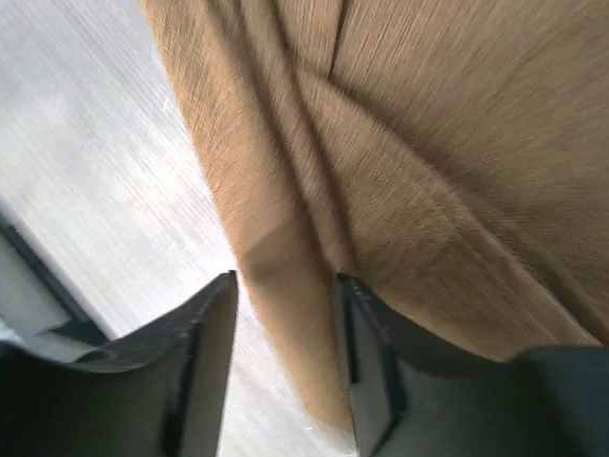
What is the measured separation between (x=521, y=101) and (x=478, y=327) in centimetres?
7.2

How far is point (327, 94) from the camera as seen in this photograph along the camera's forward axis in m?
0.135

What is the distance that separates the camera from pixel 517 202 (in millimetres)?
123

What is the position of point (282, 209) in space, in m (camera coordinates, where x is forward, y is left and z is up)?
(0.153, 0.008, 0.007)

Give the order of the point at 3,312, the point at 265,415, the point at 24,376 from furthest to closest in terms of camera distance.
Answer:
1. the point at 3,312
2. the point at 265,415
3. the point at 24,376

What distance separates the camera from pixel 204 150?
163mm

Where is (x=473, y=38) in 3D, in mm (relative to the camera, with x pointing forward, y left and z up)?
(113, -46, 51)

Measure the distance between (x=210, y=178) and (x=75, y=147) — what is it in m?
0.098

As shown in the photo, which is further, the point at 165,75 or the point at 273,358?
the point at 273,358

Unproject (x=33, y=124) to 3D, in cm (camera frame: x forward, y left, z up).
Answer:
(22.4, 15.0, 5.8)

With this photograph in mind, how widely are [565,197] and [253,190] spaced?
0.101 m

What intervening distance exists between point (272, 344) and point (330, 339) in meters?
0.036

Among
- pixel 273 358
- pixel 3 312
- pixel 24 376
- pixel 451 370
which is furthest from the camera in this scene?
pixel 3 312

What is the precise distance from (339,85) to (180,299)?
0.495 feet

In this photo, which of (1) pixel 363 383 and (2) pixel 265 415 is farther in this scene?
(2) pixel 265 415

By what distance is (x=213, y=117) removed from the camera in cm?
15.5

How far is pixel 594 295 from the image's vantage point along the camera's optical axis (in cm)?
12.3

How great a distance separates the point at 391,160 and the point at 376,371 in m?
0.069

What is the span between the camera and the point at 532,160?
119 millimetres

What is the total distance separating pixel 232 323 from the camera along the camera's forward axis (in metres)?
0.141

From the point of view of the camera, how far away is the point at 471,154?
12.4 centimetres

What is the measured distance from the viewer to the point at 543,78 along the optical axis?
0.110 m

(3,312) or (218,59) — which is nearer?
(218,59)
